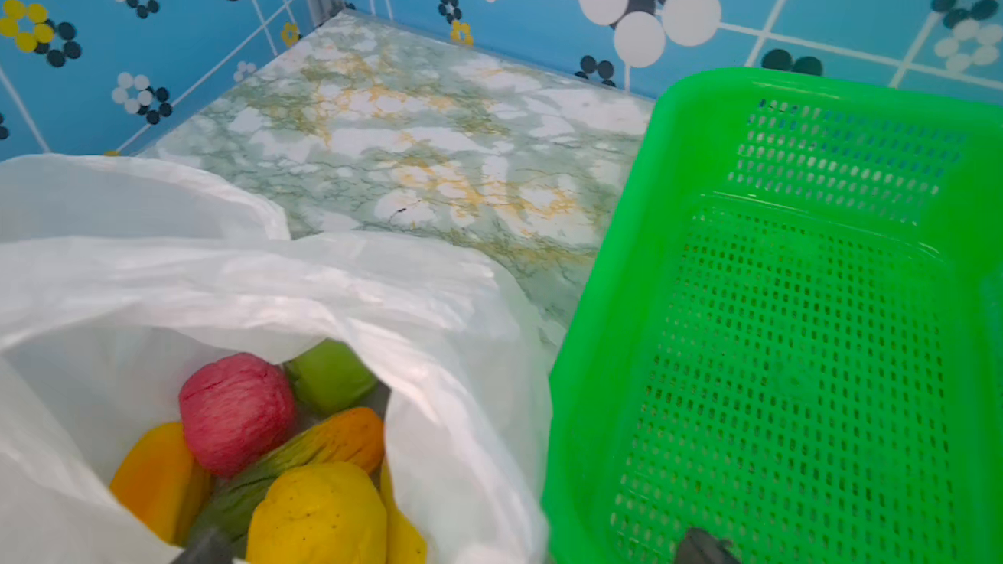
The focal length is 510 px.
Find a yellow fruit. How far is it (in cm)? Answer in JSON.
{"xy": [315, 533], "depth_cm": 23.8}
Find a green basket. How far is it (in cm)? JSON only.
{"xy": [846, 376], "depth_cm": 33.7}
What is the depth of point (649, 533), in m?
0.295
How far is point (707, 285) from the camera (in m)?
0.391
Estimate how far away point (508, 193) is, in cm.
47.8
